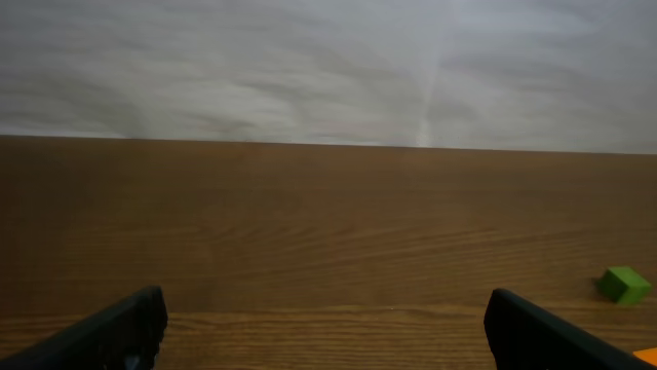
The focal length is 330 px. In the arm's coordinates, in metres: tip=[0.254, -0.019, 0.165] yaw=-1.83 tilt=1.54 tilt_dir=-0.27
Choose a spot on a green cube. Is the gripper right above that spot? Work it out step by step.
Green cube: pixel (623, 287)
Where the gripper would land: below the picture
Offset right in the picture ≈ 0.306 m
Offset up in the picture ≈ 0.195 m
Picture right, in the arm's axes = (cos(yaw), sin(yaw)) = (cos(-1.83), sin(-1.83)) = (-0.256, -0.967)
Picture up, in the arm's axes = (-sin(yaw), cos(yaw)) = (0.967, -0.256)
Move = offset right × picture right + offset up × picture up = 0.306 × (-0.256, -0.967) + 0.195 × (0.967, -0.256) = (0.110, -0.346) m
Target = tip + move = (0.254, -0.019) + (0.110, -0.346) = (0.364, -0.365) m
Length of the move = √(0.110² + (-0.346)²) = 0.363 m
Lined up (within 0.02 m)? 0.363 ≥ 0.02, so no
